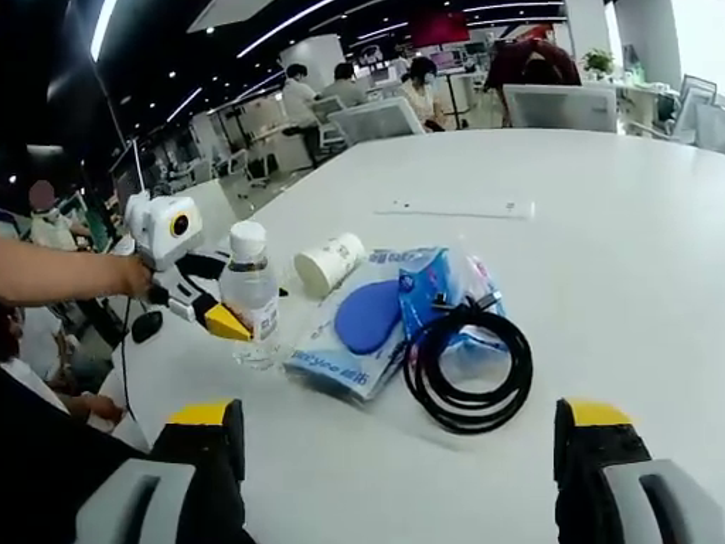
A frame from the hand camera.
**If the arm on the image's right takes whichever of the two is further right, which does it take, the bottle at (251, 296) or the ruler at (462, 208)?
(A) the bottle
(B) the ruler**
(B)

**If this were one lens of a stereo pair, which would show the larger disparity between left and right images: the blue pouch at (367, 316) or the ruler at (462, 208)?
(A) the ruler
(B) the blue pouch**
(B)

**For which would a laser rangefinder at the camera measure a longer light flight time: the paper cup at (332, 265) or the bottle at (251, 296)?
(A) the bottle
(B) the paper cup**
(B)

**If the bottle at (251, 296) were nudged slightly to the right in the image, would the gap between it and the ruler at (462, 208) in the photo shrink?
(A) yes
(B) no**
(A)

